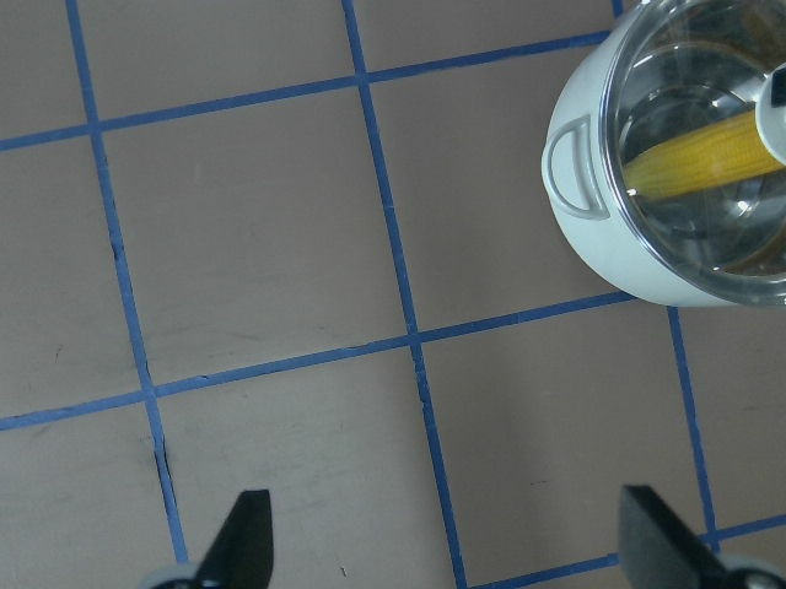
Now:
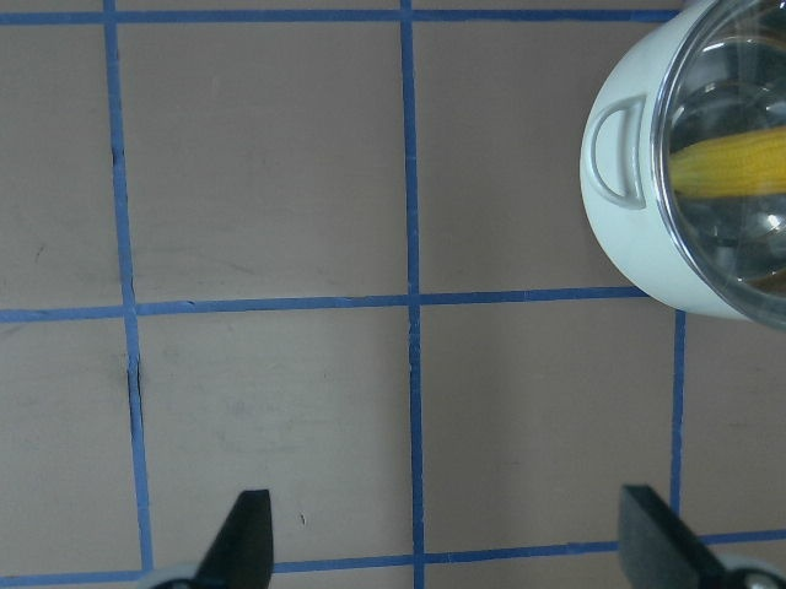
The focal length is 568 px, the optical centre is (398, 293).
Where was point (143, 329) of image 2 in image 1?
[163, 409]
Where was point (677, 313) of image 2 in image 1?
[668, 310]
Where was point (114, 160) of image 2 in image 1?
[116, 255]
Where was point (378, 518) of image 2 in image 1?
[416, 558]
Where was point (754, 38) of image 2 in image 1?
[685, 44]
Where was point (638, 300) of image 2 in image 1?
[628, 303]
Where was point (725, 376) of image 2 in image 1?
[728, 362]
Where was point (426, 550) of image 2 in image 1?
[469, 583]
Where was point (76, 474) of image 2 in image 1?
[119, 561]
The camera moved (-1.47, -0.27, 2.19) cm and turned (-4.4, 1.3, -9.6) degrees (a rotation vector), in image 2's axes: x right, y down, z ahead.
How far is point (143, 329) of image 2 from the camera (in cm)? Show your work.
In image 1: (163, 409)
Lens distortion: small
Corrected for the turn = (163, 409) rotated by (4.4, -1.3, 9.6) degrees = (138, 324)
Parallax in x = 138 - 143 = -5 px, too small to triangulate
Estimated depth: about 48.0 cm
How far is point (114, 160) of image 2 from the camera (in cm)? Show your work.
In image 1: (116, 255)
Lens distortion: small
Corrected for the turn = (116, 255) rotated by (4.4, -1.3, 9.6) degrees = (111, 161)
Parallax in x = 111 - 114 = -3 px, too small to triangulate
Estimated depth: about 46.5 cm
